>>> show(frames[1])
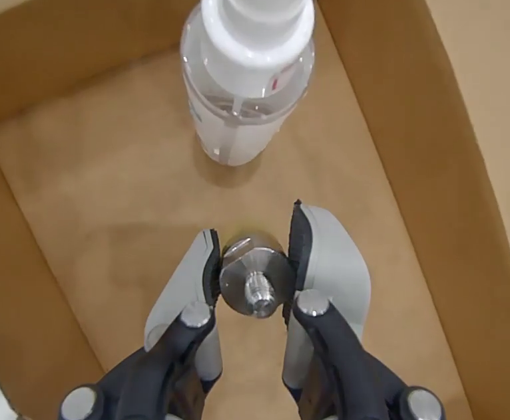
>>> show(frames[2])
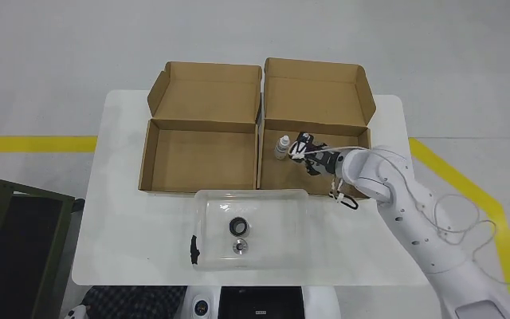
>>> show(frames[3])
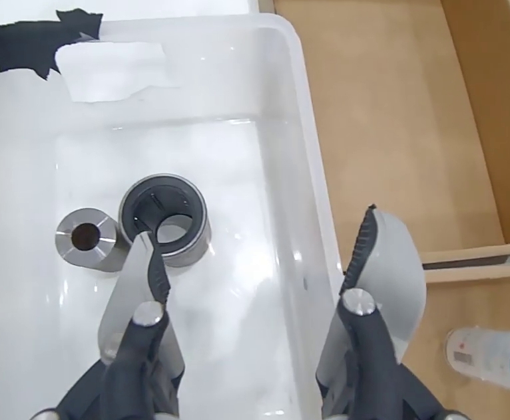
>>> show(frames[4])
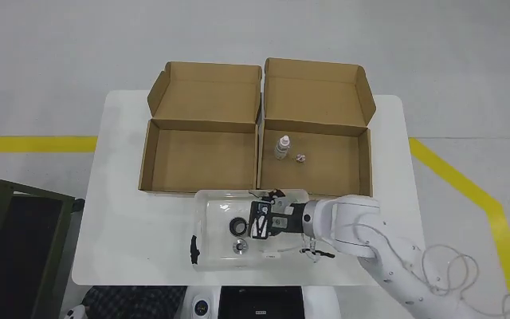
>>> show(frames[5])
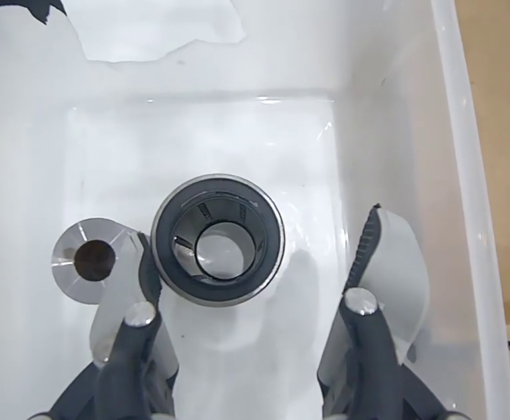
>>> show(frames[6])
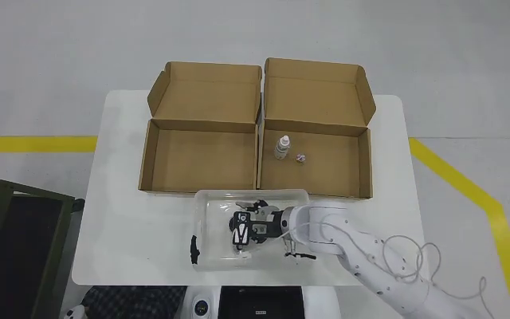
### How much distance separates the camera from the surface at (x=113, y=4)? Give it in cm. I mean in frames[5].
13.7 cm

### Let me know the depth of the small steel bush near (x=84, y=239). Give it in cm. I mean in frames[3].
20.8 cm

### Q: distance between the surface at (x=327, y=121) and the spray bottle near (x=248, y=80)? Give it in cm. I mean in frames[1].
12.2 cm

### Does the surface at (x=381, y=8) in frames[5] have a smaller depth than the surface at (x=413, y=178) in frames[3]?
yes

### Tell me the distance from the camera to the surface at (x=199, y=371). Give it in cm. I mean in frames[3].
23.4 cm

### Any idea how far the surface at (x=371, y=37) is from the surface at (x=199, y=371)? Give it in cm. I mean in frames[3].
34.8 cm

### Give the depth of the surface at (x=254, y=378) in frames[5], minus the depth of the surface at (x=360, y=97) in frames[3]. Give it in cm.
-12.5 cm

